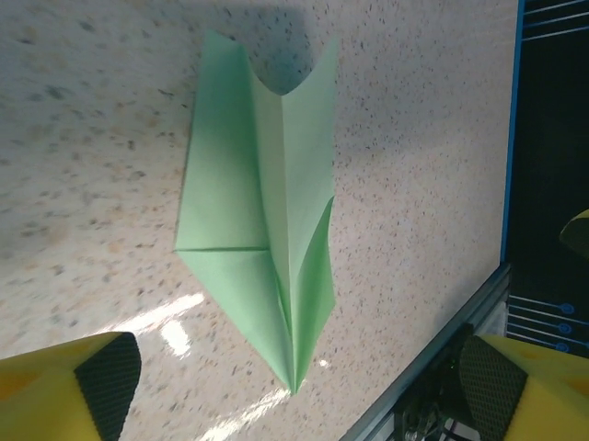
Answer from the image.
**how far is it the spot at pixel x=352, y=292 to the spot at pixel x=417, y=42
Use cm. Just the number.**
21

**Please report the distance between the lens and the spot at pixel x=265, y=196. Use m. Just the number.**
0.19

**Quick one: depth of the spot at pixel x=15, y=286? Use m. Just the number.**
0.12

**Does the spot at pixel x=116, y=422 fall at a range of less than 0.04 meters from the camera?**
Nope

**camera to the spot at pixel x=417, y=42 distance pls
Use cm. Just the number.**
29

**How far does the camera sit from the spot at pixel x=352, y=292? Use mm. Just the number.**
267

